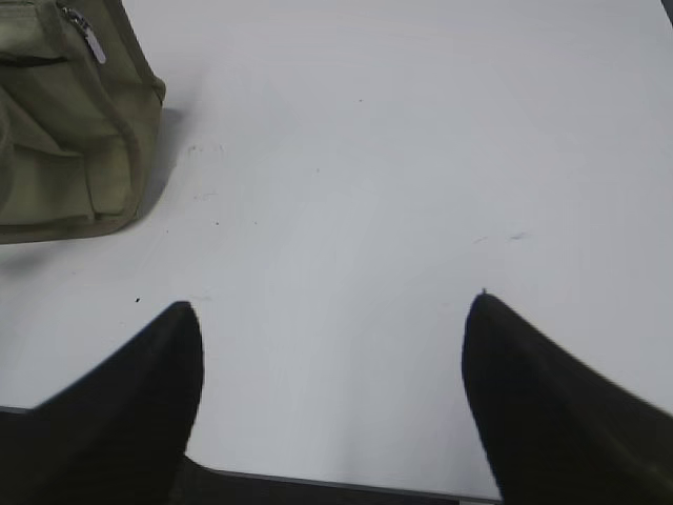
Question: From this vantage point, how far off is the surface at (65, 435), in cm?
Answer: 7.0 centimeters.

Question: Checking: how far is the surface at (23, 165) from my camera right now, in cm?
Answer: 37.2 centimeters.

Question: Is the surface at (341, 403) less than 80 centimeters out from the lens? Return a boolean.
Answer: True

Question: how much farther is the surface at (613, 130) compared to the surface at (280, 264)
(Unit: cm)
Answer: 6.4 centimeters.

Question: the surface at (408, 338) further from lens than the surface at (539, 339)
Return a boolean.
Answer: True

